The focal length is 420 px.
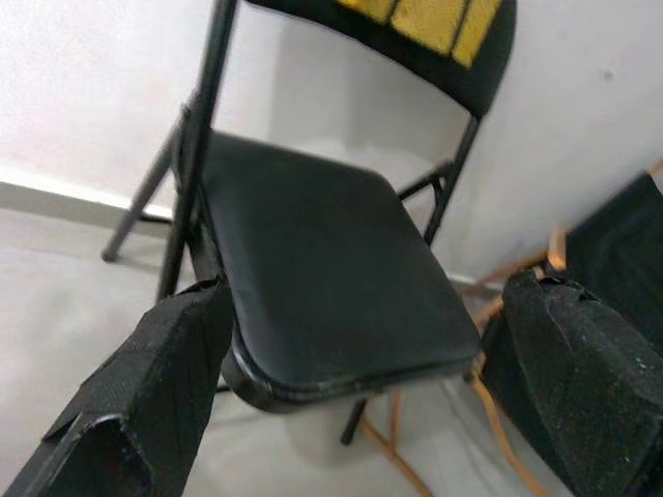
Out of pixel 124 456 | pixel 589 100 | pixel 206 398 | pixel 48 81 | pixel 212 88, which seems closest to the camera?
pixel 124 456

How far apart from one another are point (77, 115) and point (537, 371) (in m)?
0.78

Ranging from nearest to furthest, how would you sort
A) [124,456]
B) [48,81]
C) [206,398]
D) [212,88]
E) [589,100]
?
[124,456]
[206,398]
[212,88]
[48,81]
[589,100]

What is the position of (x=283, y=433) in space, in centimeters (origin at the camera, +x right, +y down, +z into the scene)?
(-9.2, 37.1, 81.4)

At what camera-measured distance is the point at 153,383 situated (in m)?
0.07

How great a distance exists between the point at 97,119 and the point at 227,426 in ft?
1.91

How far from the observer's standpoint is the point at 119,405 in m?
0.06

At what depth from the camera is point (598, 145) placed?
914mm

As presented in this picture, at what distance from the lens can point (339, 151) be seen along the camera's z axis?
0.83 metres

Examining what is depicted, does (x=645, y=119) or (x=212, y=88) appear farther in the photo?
(x=645, y=119)

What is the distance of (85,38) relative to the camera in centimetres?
58.2

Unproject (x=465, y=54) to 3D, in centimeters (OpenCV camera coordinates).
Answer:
(18.4, -25.8, 57.1)

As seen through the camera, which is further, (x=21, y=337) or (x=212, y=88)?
(x=21, y=337)

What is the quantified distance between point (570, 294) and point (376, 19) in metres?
0.52

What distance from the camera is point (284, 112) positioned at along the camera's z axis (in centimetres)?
71.5

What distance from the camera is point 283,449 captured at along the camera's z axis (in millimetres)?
801

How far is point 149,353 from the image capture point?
0.07 meters

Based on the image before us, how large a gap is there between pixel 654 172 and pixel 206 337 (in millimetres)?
1213

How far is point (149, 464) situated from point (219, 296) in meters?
0.04

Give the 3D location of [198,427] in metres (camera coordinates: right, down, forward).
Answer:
(-0.026, 0.036, 0.081)

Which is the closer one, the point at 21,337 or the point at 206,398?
the point at 206,398

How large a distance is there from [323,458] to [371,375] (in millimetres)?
488

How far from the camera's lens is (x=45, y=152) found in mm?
742
